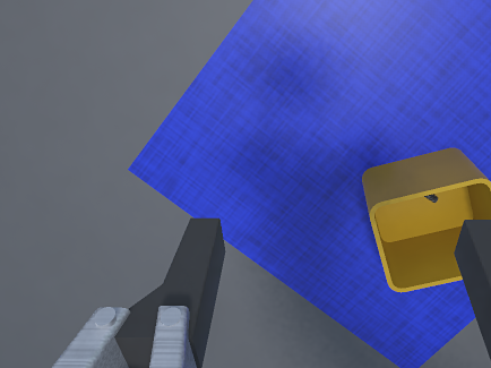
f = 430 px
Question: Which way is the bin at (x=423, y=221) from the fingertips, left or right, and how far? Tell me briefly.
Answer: 0.111 metres right, roughly.

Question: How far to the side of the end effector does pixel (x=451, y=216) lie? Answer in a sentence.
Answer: I'd say 0.140 metres right.

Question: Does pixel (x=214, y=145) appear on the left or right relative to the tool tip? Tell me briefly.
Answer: Left, judging by the image.

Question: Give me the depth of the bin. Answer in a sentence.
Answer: I'd estimate 0.449 metres.

